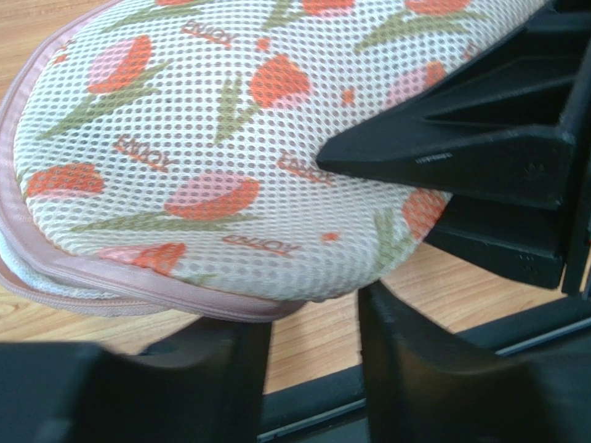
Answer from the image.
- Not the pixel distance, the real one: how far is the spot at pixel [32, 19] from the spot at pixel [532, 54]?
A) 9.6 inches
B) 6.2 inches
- A
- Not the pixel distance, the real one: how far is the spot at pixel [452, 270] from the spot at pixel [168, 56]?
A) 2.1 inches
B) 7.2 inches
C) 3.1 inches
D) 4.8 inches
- B
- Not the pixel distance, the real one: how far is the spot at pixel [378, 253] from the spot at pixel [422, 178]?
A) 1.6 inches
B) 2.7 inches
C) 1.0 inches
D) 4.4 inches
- C
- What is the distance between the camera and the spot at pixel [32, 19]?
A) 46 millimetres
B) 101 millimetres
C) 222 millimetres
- C
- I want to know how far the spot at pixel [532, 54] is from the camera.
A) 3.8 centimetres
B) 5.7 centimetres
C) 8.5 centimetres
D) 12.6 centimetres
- D
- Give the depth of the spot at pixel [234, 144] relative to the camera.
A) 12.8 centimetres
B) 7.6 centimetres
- A
